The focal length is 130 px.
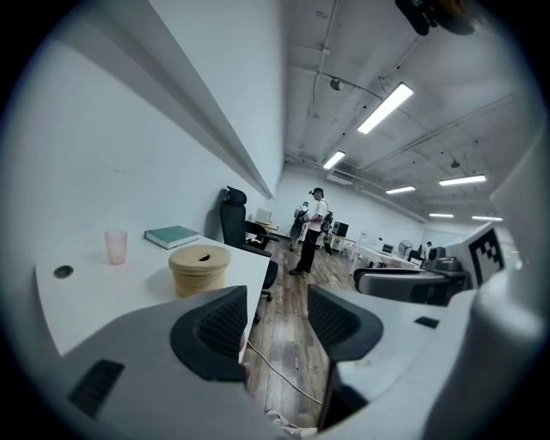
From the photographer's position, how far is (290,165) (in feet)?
17.122

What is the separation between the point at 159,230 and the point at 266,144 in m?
1.738

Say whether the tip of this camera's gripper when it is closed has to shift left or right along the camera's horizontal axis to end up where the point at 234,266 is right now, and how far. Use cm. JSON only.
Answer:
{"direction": "left", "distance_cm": 20.4}

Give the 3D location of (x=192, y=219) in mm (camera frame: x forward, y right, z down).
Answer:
(844, -625, -10)

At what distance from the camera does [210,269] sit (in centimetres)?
29.5

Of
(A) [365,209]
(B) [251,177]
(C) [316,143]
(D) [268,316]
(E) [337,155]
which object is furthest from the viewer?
(A) [365,209]

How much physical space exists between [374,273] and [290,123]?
374.4cm

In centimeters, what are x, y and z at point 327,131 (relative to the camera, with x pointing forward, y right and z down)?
(290.1, 131.8, -236.9)

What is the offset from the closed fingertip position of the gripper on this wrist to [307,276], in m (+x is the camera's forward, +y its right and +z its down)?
(2.253, 0.557, 1.028)

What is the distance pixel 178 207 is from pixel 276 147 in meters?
2.477

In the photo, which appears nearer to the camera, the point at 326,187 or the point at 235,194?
the point at 235,194

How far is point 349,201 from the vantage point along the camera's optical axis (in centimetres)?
502.5

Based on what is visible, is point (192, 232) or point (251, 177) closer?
point (192, 232)

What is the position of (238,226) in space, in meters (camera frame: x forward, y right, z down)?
(1.329, -0.421, 0.059)

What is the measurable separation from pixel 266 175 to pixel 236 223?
1.407 m

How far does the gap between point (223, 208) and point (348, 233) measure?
17.323ft

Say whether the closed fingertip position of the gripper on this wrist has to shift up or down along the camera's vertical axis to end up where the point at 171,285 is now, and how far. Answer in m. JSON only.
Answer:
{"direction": "down", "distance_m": 0.138}

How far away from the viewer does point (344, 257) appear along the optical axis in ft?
15.232

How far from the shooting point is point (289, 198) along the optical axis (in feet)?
17.081

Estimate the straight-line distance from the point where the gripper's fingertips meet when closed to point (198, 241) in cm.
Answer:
74.4

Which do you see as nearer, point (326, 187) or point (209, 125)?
point (209, 125)

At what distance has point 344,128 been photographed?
2.564 m

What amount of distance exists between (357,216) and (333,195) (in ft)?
4.625

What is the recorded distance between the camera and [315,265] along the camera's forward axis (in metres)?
3.073

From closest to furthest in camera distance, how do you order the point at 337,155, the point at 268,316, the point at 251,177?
the point at 268,316 → the point at 251,177 → the point at 337,155

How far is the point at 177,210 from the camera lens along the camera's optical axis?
666 mm

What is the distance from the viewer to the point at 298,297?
1621 mm
